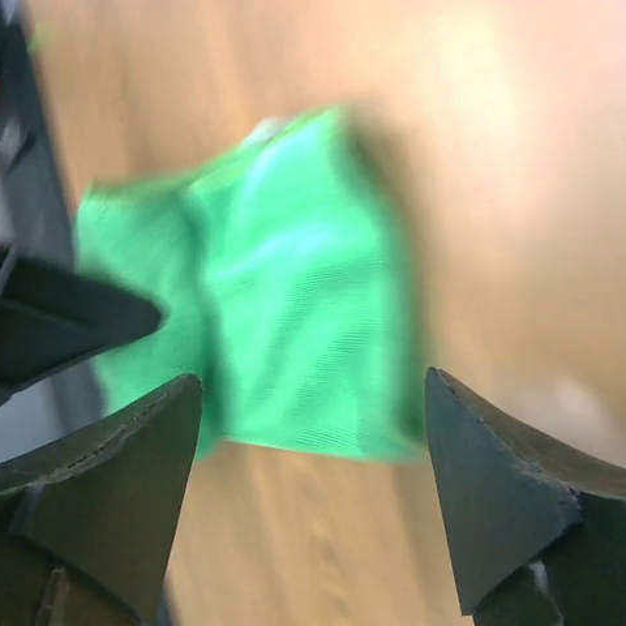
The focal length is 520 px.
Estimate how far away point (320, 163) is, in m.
0.20
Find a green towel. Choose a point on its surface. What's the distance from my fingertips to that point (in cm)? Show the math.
Where the fingertips would meet: at (311, 383), depth ≈ 14.9 cm
Green towel: at (264, 288), depth ≈ 23.8 cm
Ahead = object depth - fingertip depth = 23.8 - 14.9 = 8.9 cm
Right of the fingertips ≈ -2.5 cm
Down from the fingertips ≈ -3.2 cm
Total distance = √(ahead² + right² + down²) = √(8.9² + (-2.5)² + (-3.2)²) = 9.8 cm
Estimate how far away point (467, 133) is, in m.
0.17
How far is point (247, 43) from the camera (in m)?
0.24
